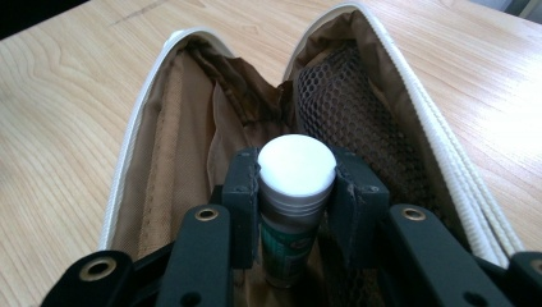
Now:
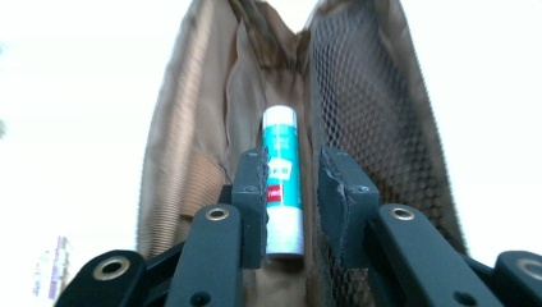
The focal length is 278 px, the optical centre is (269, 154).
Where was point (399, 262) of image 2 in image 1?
on the gripper
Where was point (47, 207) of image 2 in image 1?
[29, 271]
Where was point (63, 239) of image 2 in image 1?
out of view
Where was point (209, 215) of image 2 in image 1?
on the gripper
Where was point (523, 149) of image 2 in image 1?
out of view
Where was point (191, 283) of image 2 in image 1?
on the gripper
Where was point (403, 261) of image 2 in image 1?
on the gripper
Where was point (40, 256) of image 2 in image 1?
out of view
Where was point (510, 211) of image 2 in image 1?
out of view
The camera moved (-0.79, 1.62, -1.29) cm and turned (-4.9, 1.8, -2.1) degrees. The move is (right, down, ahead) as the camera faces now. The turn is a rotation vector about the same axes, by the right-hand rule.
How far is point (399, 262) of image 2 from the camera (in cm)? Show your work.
Match in image 1: it moves with the camera, so can't triangulate
Depth by eye: about 5.9 cm
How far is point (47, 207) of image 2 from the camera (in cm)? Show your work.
Match in image 1: (29, 271)
Lens distortion: small
Without the rotation = (29, 271) rotated by (4.9, -1.8, 2.1) degrees = (17, 238)
Disparity in y = 238 - 207 = 31 px
Pixels from centre = 238 - 154 = 84 px
Depth = (focal length * move down - pixels from centre * move ahead) / disparity = (278 * 1.62 - 84 * (-1.29)) / 31 = (450.36 - (-108.36)) / 31 = 558.72 / 31 = 18.0 cm
